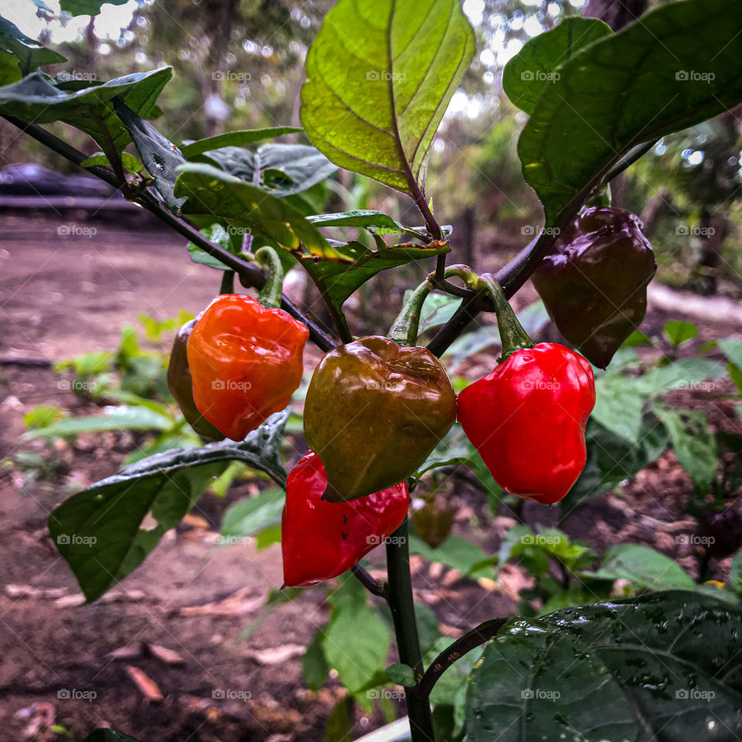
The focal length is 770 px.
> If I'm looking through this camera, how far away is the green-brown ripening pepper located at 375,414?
roughly 17.3 cm
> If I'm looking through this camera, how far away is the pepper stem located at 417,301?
roughly 19.2 cm
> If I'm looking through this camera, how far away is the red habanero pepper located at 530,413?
roughly 18.5 cm
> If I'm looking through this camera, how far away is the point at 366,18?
roughly 15.5 cm
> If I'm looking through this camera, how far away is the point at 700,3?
roughly 14.2 cm
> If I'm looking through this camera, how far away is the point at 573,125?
roughly 16.6 cm
